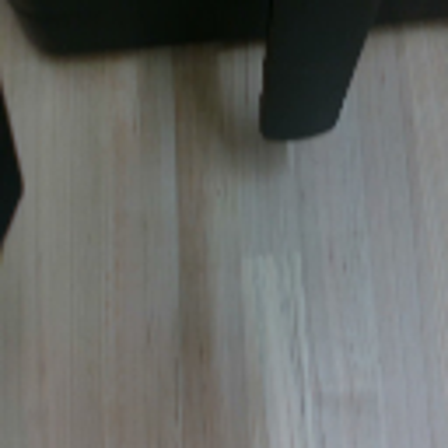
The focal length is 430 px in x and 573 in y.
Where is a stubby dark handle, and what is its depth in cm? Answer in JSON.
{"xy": [313, 75], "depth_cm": 16.7}
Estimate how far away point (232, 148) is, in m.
0.242
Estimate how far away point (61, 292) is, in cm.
23.2
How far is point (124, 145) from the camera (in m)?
0.244
